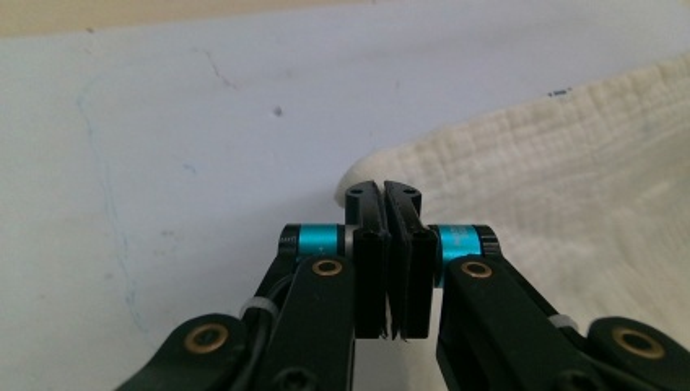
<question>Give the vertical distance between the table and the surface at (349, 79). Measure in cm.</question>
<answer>0.0</answer>
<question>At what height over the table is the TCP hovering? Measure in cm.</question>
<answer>5.3</answer>
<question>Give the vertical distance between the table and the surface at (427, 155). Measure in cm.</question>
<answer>2.2</answer>
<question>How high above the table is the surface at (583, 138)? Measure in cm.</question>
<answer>1.5</answer>
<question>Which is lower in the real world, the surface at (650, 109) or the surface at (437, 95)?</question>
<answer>surface at (437, 95)</answer>
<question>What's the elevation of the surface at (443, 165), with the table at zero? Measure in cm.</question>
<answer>1.9</answer>
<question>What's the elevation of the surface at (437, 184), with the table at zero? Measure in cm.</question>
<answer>1.6</answer>
